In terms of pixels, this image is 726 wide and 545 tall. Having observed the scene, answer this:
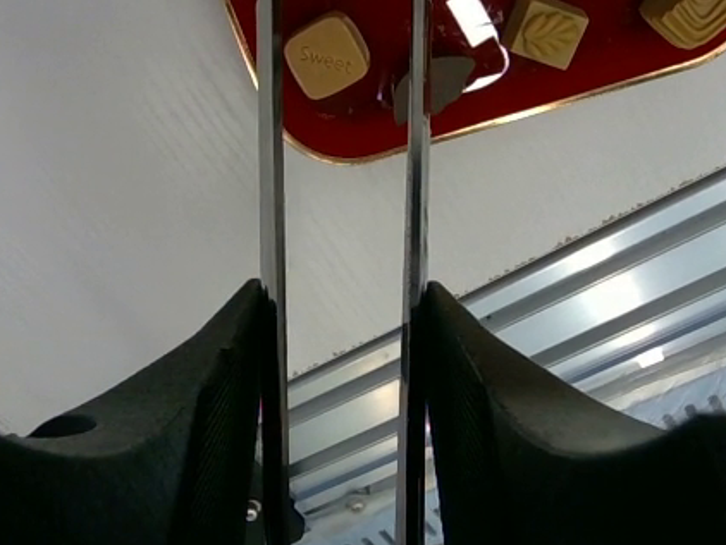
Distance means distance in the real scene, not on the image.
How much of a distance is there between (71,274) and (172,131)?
0.269ft

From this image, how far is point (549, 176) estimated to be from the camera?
258 mm

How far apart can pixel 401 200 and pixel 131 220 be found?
0.357 feet

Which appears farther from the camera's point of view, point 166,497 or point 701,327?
point 701,327

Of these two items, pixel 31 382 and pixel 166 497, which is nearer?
pixel 166 497

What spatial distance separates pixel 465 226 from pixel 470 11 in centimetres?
8.4

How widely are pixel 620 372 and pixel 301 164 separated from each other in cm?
17.1

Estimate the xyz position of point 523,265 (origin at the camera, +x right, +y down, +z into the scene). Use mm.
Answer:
(66, -3, 280)

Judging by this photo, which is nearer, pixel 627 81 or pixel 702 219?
pixel 627 81

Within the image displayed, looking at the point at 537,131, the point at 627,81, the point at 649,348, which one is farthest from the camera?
the point at 649,348

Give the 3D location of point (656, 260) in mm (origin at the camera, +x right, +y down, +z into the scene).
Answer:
(120, -5, 278)

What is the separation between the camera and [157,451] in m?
0.06

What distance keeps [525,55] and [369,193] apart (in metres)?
0.08

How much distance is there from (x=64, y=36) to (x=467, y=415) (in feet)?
0.70

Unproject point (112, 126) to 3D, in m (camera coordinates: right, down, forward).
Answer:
(-0.094, -0.055, 0.249)

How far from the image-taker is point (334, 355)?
306 millimetres

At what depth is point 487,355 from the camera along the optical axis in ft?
0.34

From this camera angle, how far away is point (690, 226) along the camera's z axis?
269mm

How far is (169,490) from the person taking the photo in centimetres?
6.6

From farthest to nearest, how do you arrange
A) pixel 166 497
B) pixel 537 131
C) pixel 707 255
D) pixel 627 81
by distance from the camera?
pixel 707 255 → pixel 537 131 → pixel 627 81 → pixel 166 497

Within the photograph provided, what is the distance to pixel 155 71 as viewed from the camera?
238 mm

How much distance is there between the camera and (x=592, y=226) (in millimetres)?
270

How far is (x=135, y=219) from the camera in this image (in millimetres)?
270
